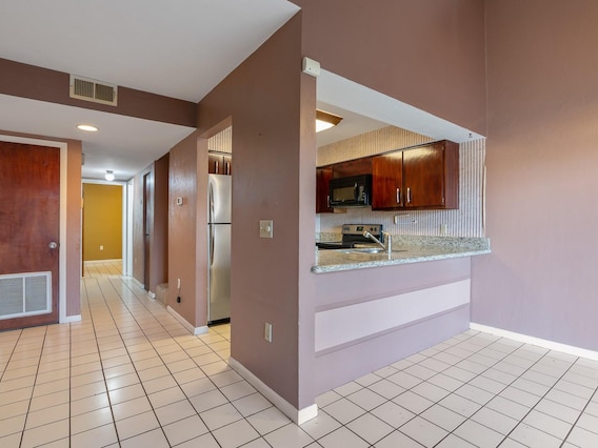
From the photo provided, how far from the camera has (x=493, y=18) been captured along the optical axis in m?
3.17

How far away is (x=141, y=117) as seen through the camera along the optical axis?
2952 millimetres

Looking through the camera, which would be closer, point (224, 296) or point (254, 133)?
point (254, 133)

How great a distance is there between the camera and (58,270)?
3.64 metres

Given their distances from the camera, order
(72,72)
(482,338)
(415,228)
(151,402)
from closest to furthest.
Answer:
(151,402), (72,72), (482,338), (415,228)

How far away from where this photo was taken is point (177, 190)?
3.81 m

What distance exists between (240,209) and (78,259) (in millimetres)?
2577

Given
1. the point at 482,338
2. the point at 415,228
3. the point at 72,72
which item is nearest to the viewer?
the point at 72,72

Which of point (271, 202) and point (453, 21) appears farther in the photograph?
point (453, 21)

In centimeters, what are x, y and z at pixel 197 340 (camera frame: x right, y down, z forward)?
(-101, 116, 311)

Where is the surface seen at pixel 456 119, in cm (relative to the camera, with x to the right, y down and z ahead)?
(146, -97, 280)

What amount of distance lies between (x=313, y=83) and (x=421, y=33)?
1.27 m

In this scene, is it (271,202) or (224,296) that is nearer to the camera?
(271,202)

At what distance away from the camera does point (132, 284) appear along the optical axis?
232 inches

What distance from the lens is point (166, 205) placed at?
15.7 feet

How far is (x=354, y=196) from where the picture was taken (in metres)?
4.16

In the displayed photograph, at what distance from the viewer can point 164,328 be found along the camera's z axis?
343cm

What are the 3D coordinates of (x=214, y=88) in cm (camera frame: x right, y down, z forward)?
(-78, -125, 286)

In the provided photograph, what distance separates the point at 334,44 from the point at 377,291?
173 centimetres

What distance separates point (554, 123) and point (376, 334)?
252 cm

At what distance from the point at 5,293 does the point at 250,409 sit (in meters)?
3.18

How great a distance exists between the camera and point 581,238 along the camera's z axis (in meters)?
2.59

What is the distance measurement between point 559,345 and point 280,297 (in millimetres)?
2688
